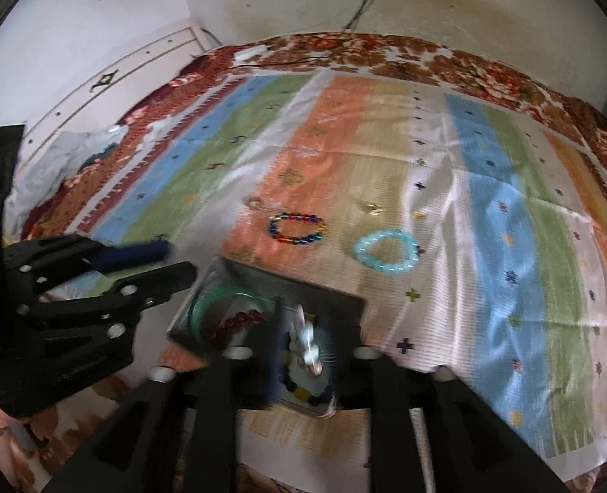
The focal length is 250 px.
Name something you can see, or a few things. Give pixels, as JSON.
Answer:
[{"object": "white beads", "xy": [306, 340]}]

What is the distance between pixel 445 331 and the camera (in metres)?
0.20

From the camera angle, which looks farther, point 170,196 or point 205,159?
point 205,159

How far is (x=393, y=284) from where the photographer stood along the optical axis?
247mm

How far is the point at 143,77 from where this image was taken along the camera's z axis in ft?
2.35

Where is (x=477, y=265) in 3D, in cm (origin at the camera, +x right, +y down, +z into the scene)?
(20.2, 2.3, 24.4)

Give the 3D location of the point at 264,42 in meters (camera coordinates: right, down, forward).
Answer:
(-0.180, -0.912, 0.845)

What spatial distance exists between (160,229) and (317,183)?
23.9cm

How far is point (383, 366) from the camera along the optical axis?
0.07 m

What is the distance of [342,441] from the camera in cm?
16.0

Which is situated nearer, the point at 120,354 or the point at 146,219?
the point at 120,354

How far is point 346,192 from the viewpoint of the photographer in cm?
33.4

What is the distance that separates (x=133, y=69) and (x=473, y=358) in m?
1.30

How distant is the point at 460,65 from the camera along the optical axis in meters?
0.57

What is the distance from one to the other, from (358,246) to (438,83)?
66.0cm

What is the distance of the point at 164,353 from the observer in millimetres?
222

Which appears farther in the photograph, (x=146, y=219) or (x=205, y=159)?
(x=205, y=159)

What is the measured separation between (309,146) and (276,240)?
200 mm
